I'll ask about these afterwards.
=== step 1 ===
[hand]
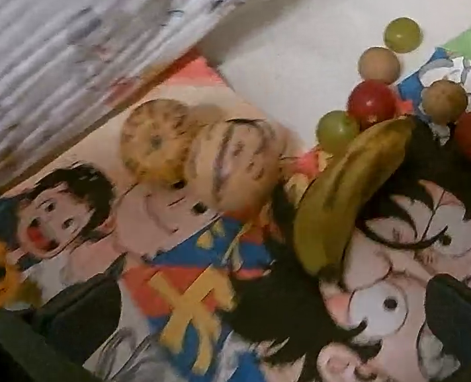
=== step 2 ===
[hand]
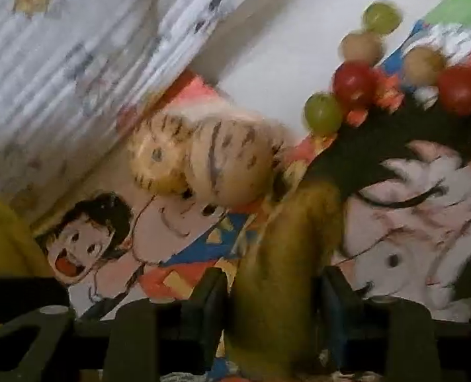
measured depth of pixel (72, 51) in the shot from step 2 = 311 millimeters
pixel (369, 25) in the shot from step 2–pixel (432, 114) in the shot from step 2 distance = 103 millimeters
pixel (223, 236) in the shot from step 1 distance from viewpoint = 276 millimeters
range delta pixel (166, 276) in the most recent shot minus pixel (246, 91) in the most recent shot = -93 millimeters
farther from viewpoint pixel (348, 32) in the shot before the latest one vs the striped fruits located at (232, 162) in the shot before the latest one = pixel (348, 32) in the shot before the latest one
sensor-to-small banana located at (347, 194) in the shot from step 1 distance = 238 millimeters
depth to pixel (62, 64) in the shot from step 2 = 312 millimeters
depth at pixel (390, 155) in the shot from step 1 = 251 millimeters
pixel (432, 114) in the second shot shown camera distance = 266 millimeters
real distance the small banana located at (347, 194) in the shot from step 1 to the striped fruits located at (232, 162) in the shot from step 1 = 60 millimeters
